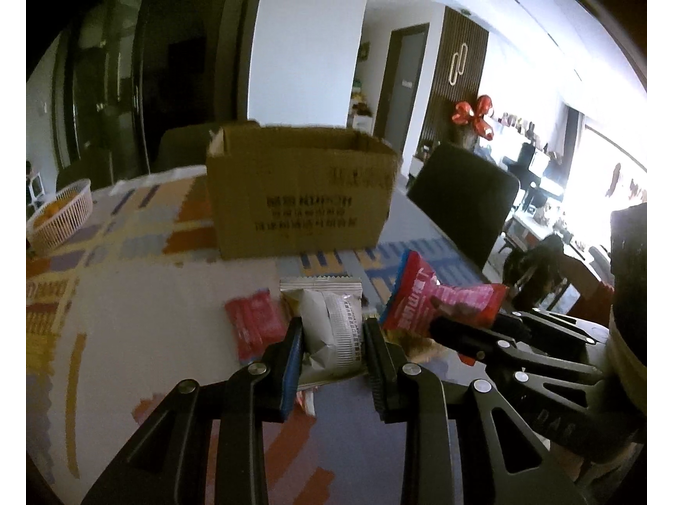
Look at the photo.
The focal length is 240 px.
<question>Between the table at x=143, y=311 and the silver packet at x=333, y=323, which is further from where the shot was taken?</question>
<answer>The table</answer>
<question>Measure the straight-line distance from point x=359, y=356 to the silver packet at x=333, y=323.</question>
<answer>Approx. 2.1 cm</answer>
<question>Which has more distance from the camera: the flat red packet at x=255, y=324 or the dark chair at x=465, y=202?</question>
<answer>The dark chair</answer>
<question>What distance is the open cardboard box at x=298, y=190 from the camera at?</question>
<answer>Approx. 26.1 cm</answer>
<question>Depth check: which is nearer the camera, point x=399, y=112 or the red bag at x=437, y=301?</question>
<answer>The red bag at x=437, y=301</answer>
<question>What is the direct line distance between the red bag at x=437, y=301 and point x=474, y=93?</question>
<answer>Approx. 304.3 cm</answer>
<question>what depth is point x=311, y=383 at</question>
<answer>Approx. 10.9 cm</answer>
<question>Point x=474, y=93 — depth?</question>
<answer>Approx. 185.9 cm</answer>
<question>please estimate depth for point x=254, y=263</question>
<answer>Approx. 31.1 cm</answer>
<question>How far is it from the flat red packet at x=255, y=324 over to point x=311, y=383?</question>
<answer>Approx. 13.5 cm</answer>
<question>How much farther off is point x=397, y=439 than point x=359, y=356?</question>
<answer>Approx. 5.9 cm</answer>
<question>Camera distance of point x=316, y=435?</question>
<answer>Approx. 16.6 cm</answer>
